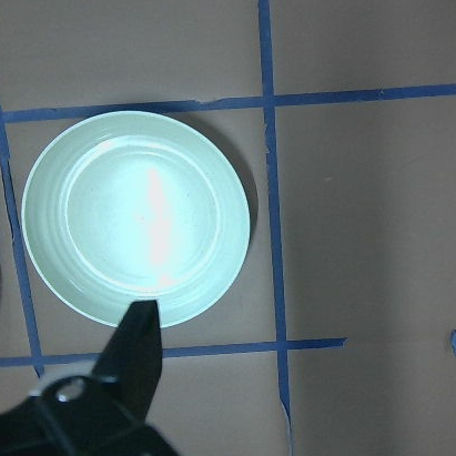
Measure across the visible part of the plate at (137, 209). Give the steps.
Actual size ≈ 19.8 cm
Edge pixels: (21, 216), (248, 221)
Apparent size = √((248 - 21)² + (221 - 216)²) = 227 px
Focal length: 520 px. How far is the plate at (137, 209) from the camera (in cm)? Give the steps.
Depth = focal length · actual size / apparent size = 520 · 19.8 / 227 = 45.4 cm
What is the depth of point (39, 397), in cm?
9.7
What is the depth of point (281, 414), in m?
0.52
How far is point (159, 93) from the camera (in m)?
0.45
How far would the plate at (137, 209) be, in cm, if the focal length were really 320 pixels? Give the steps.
Depth = focal length · actual size / apparent size = 320 · 19.8 / 227 = 27.9 cm
